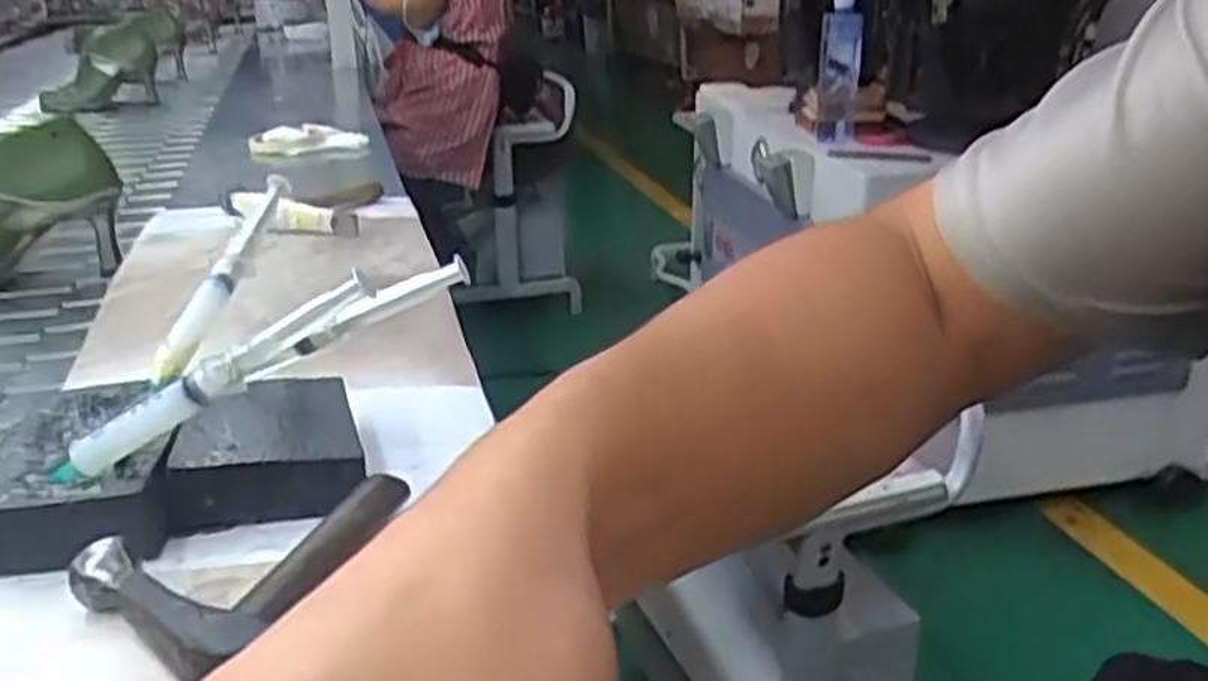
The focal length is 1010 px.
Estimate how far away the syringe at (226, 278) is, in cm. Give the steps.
Edges: (287, 180), (154, 384)
Physical span ≈ 14.2 cm
Span in pixels = √((287 − 154)² + (384 − 180)²) = 244 px
Depth = focal length × physical span ÷ span in pixels = 1010 × 14.2 ÷ 244 = 58.8 cm
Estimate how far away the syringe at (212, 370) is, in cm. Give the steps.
Edges: (52, 479), (365, 286)
Physical span ≈ 16.0 cm
Span in pixels = √((365 − 52)² + (479 − 286)²) = 368 px
Depth = focal length × physical span ÷ span in pixels = 1010 × 16.0 ÷ 368 = 43.9 cm
